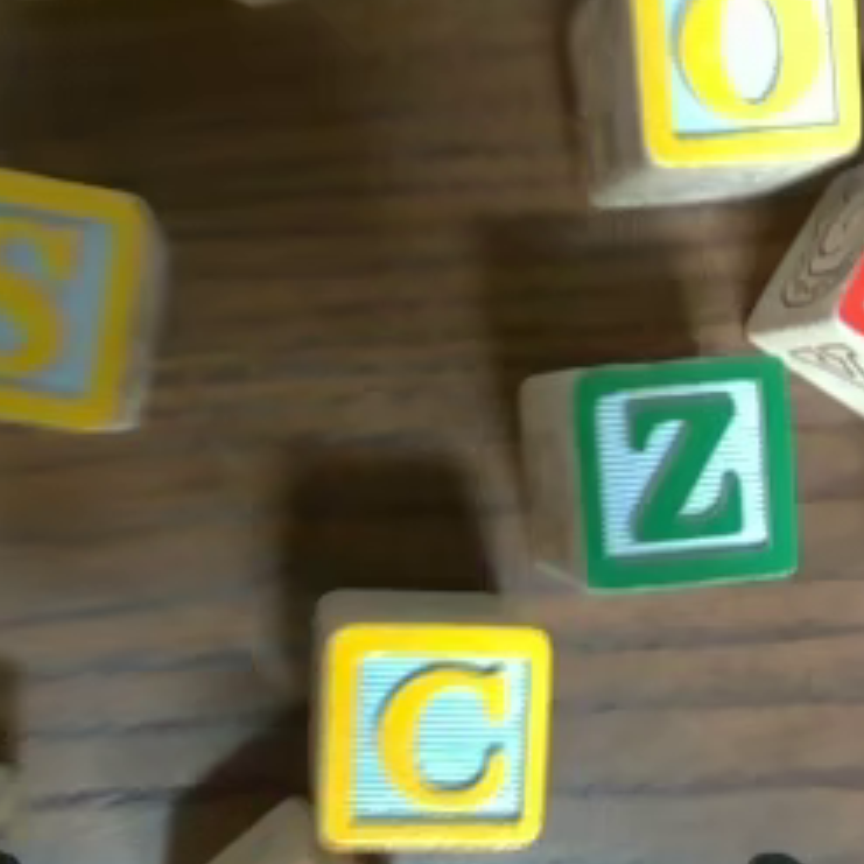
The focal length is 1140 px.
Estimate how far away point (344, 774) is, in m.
0.15
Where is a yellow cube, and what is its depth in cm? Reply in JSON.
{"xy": [26, 257], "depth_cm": 13.9}
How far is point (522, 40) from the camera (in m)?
0.17
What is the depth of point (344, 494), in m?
0.18
